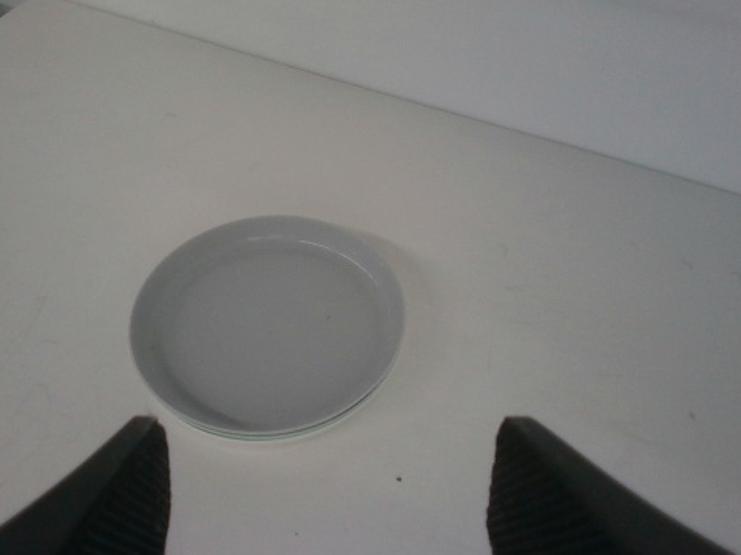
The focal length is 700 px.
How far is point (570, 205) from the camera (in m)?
0.57
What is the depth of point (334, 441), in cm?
45.0
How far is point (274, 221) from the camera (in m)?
0.54
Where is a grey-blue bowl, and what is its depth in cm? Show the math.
Location: (269, 321)
Edges: (130, 328), (403, 328)
Size in pixels = 403 - 130 = 273 px
Physical size: about 18.9 cm
Depth = focal length * physical size / size in pixels = 700 * 18.9 / 273 = 48.5 cm
